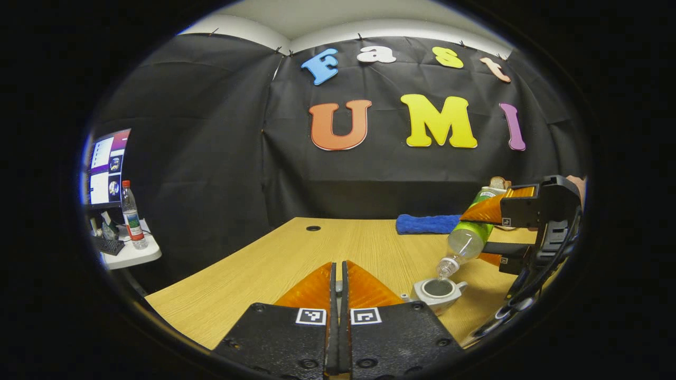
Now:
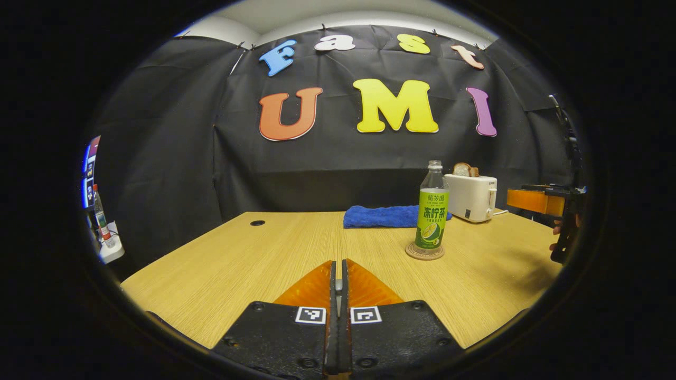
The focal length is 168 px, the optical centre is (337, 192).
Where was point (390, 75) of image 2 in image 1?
[433, 91]
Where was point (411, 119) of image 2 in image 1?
[454, 134]
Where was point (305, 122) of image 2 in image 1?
[357, 133]
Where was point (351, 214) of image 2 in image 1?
[403, 221]
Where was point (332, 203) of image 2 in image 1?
[382, 212]
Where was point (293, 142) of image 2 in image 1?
[346, 152]
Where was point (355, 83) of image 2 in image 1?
[402, 98]
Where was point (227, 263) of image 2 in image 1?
[300, 267]
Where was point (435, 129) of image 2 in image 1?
[474, 144]
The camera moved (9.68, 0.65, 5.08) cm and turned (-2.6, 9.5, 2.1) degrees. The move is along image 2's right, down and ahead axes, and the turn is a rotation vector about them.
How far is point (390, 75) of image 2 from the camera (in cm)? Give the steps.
In image 1: (433, 91)
Lens distortion: too large to triangulate
Depth ≈ 54.1 cm
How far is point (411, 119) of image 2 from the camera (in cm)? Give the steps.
In image 1: (454, 134)
Lens distortion: too large to triangulate
Depth ≈ 55.6 cm
